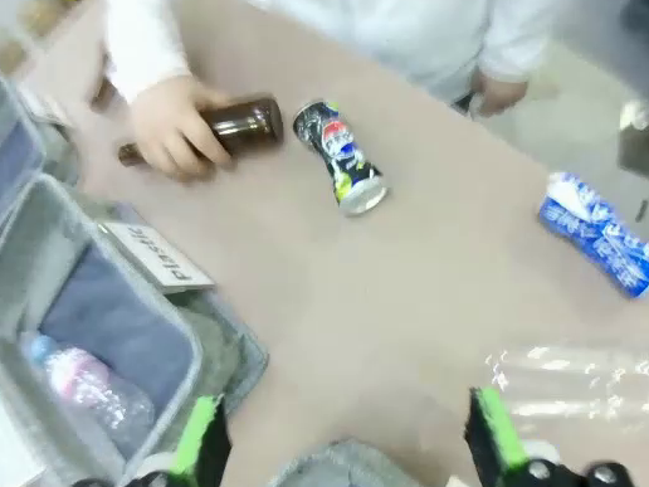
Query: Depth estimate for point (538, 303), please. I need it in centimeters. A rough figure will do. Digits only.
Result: 37
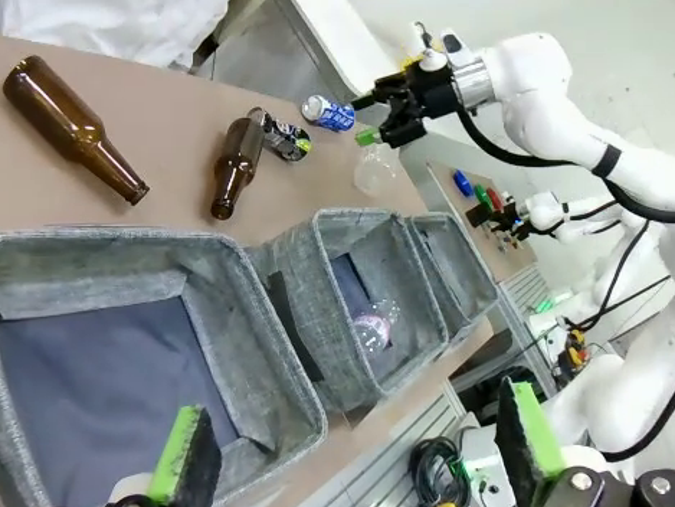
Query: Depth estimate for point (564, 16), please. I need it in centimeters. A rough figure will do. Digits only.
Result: 295
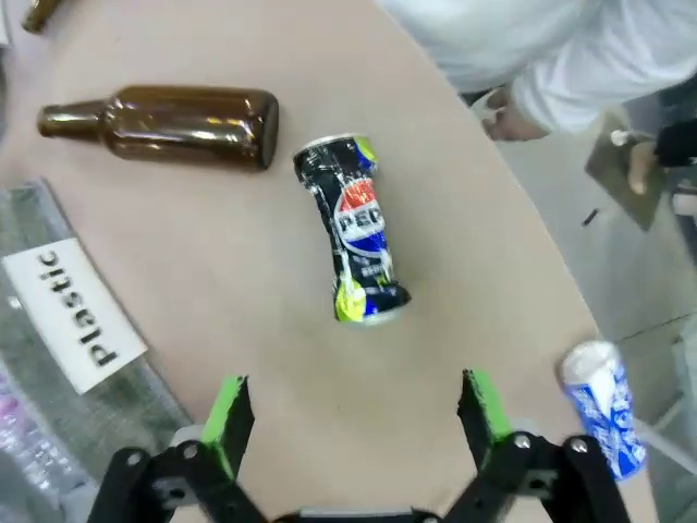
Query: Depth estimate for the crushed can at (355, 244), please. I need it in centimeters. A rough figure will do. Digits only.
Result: 23
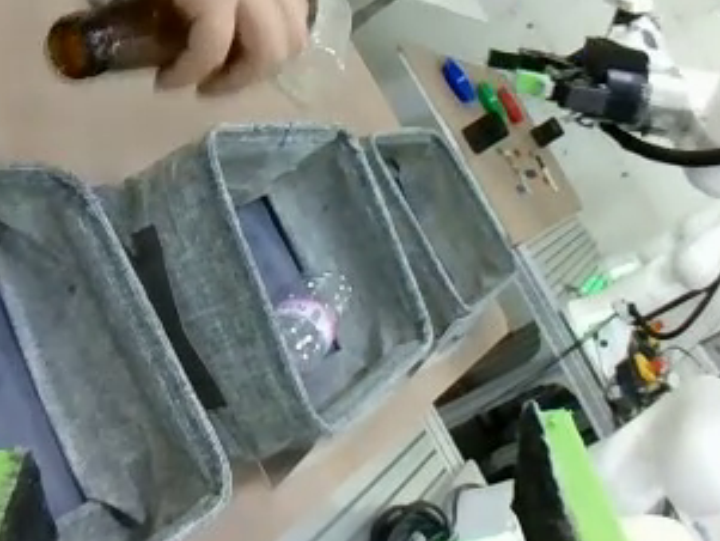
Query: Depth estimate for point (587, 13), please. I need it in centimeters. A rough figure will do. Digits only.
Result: 323
